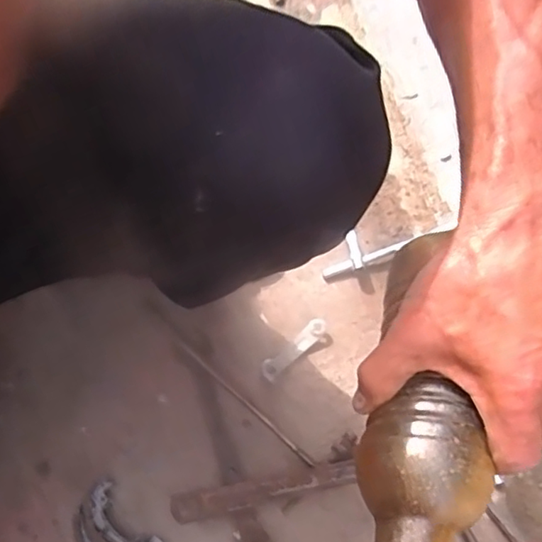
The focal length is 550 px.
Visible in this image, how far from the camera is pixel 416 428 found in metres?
0.306

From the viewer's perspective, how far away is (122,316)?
0.651m

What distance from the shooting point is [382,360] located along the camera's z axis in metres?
0.321

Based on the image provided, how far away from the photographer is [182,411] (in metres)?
0.600

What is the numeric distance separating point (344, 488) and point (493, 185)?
0.382m

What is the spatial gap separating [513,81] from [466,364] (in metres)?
0.137

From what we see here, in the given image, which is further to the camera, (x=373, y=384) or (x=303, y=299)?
(x=303, y=299)

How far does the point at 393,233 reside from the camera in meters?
0.734

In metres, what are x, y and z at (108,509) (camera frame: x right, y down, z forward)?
(-0.172, 0.252, 0.529)

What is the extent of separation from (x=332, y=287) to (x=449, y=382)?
38.5 centimetres

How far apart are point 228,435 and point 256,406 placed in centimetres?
4.6

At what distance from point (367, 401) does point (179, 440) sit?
0.318 metres

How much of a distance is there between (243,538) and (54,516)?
0.679ft

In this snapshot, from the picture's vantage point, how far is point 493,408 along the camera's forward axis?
292 millimetres

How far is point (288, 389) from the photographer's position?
62.6 cm

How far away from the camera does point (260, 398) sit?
0.616m

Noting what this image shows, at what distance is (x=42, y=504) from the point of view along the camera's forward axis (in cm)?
53.6

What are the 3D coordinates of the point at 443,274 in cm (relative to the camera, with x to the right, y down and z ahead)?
(8.6, 0.8, 30.2)

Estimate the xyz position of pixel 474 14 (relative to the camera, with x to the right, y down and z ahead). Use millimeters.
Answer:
(99, -119, 336)
